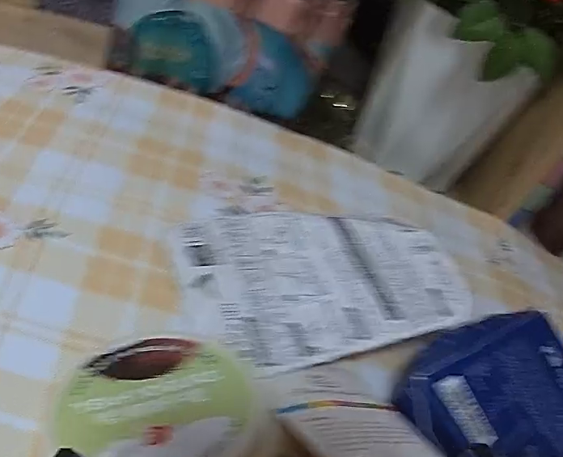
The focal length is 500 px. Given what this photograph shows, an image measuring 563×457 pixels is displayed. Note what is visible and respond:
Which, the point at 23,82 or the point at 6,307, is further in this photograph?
the point at 23,82

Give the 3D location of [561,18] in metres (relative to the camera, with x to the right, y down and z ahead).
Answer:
(0.253, -0.204, 0.377)

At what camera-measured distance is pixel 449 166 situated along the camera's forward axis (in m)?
0.52

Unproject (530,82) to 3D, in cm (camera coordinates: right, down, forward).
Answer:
(24.2, -15.2, 43.5)

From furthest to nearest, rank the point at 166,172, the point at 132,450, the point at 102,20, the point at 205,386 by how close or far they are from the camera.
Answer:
the point at 102,20 → the point at 166,172 → the point at 205,386 → the point at 132,450

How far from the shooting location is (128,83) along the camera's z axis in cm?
40.0

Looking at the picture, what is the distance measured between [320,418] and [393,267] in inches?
4.74

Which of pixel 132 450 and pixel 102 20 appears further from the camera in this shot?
pixel 102 20

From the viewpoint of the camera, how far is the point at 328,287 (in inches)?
10.85

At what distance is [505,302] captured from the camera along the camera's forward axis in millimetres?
397

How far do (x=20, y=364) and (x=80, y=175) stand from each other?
137mm

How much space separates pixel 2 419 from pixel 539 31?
1.456ft

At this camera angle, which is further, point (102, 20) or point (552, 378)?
point (102, 20)

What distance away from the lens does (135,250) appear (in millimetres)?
263

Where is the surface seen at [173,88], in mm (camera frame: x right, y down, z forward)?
(-97, -131, 440)

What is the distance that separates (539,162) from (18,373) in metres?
0.50

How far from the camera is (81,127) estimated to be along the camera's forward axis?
326mm

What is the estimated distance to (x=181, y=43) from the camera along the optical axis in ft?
1.37

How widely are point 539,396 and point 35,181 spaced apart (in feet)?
1.06

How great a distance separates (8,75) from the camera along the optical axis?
34.4cm

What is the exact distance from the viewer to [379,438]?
0.20 m

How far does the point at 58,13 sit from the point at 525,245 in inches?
24.06

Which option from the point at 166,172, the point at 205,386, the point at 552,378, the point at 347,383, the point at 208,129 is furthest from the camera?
the point at 208,129
